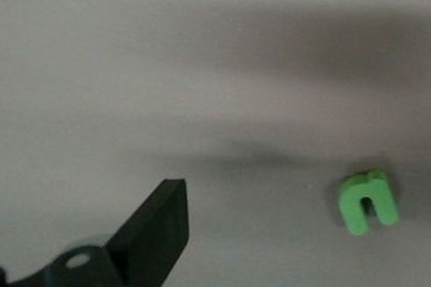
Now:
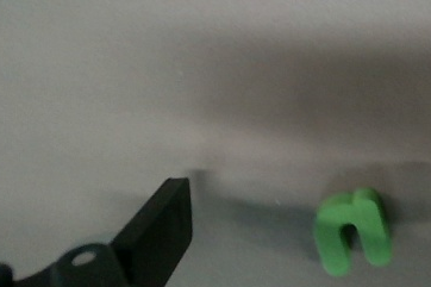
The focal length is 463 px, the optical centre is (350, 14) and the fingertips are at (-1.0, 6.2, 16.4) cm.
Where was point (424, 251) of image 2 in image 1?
[425, 215]
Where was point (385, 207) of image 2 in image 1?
[392, 183]
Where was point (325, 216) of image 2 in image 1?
[347, 192]
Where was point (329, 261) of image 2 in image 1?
[352, 224]
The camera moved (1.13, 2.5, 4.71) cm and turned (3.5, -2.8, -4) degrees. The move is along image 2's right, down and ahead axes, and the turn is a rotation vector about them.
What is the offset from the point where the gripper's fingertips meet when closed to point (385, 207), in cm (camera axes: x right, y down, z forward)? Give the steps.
In image 1: (392, 183)
Lens distortion: small
Corrected for the turn = (392, 183) rotated by (-3.5, 2.8, 4) degrees = (403, 220)
Disparity in x = 403 - 385 = 18 px
Pixels from centre = 403 - 350 = 53 px
Depth = (focal length × move right - pixels from centre × move ahead) / disparity = (463 × 1.13 - 53 × 4.71) / 18 = (523.19 - 249.63) / 18 = 273.56 / 18 = 15.2 cm
Right of the camera = (x - centre x) × depth / focal length = (385 - 350) × 15.2 / 463 = 1.1 cm
Down from the camera = (y - centre y) × depth / focal length = (207 - 14) × 15.2 / 463 = 6.3 cm
From the fingertips = (right, down, depth) - fingertips = (1.1, 6.3, 15.2) - (-1.0, 6.2, 16.4) = (2.1, 0.1, -1.2) cm
Between the fingers? maybe
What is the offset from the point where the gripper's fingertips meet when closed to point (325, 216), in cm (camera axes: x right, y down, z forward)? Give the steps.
In image 1: (347, 192)
Lens distortion: small
Corrected for the turn = (347, 192) rotated by (-3.5, 2.8, 4) degrees = (356, 225)
Disparity in x = 356 - 325 = 31 px
Pixels from centre = 356 - 350 = 6 px
Depth = (focal length × move right - pixels from centre × move ahead) / disparity = (463 × 1.13 - 6 × 4.71) / 31 = (523.19 - 28.26) / 31 = 494.93 / 31 = 16.0 cm
Right of the camera = (x - centre x) × depth / focal length = (325 - 350) × 16.0 / 463 = -0.9 cm
Down from the camera = (y - centre y) × depth / focal length = (216 - 14) × 16.0 / 463 = 7.0 cm
From the fingertips = (right, down, depth) - fingertips = (-0.9, 7.0, 16.0) - (-1.0, 6.2, 16.4) = (0.1, 0.8, -0.4) cm
Between the fingers? yes
